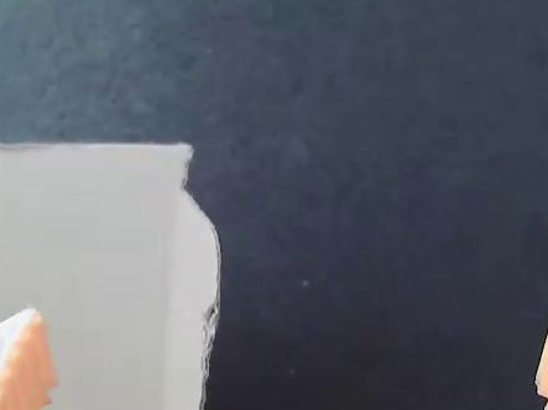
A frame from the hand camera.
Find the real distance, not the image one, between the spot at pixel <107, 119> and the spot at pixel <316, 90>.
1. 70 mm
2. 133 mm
2
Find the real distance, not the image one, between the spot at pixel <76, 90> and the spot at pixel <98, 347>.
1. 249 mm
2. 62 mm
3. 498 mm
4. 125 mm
1
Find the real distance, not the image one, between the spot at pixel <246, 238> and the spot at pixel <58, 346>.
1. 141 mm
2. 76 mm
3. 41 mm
1
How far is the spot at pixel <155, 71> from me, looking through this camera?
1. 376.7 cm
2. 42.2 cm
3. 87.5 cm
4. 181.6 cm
2
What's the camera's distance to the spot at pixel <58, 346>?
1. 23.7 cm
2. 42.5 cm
1
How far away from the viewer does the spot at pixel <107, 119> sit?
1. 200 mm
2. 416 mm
2
